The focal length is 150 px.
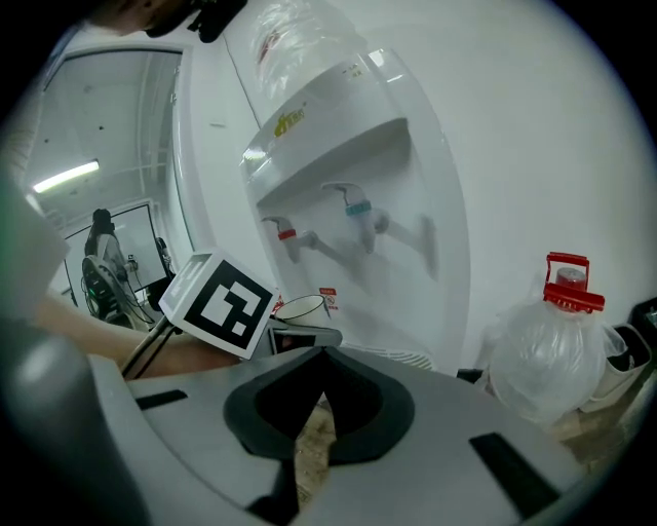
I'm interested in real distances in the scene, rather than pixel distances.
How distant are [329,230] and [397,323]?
159 mm

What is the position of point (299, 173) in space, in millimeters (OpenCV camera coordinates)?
(-35, -112, 172)

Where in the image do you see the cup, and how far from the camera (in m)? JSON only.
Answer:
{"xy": [303, 305], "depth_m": 0.231}

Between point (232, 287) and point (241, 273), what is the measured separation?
1.3 centimetres

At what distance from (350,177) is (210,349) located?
0.20m

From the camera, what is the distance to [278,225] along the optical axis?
8.10 inches

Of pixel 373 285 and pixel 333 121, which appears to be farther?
pixel 373 285

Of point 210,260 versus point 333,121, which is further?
point 333,121

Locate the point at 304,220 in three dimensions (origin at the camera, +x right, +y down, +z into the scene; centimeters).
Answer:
(-3.3, -6.2, 21.0)

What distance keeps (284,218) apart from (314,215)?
0.144 ft

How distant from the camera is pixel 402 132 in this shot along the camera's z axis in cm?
10.5

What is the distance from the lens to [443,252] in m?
0.13

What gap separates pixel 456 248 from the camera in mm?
120

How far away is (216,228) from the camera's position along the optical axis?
1.889 ft

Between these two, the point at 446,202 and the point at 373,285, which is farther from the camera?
the point at 373,285

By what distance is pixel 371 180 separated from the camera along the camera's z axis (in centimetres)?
14.4

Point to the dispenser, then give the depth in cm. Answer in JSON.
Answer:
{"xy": [338, 135], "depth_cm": 12.9}

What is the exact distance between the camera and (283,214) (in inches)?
8.72

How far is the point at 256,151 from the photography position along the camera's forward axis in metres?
0.20
